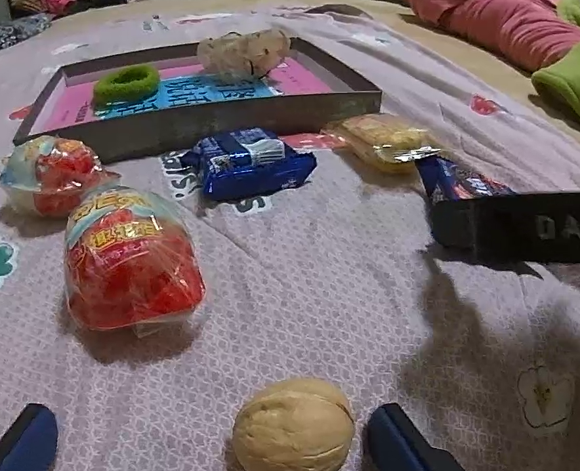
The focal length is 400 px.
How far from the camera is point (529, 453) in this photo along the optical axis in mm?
109

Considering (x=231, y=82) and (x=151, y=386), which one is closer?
(x=151, y=386)

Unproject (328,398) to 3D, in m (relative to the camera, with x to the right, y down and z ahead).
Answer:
(0.011, 0.043, 0.101)

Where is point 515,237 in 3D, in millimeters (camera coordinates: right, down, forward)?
(68, -2, 109)

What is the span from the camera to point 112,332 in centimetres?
14.4

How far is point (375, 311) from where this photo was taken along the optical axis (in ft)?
0.521

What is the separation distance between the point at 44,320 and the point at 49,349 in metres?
0.018

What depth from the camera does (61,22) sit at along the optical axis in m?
1.206

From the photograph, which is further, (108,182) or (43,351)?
(108,182)

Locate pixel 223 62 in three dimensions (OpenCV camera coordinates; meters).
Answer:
(-0.062, -0.181, 0.391)

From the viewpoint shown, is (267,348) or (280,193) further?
(280,193)

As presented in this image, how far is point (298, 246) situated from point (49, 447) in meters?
0.136

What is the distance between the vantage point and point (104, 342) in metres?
0.140

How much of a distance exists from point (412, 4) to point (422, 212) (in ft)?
3.234

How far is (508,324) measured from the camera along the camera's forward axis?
0.156 m

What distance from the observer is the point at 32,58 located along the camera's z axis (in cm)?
56.3

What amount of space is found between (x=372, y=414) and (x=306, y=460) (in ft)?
0.098

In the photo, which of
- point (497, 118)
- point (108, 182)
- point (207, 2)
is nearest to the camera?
point (108, 182)

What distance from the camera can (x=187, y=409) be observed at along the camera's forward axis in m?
0.120

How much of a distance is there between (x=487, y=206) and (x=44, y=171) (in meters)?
0.210

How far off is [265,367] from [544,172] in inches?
11.17

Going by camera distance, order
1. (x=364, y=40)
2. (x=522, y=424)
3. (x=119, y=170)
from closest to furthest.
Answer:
1. (x=522, y=424)
2. (x=119, y=170)
3. (x=364, y=40)

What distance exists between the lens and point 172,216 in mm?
158
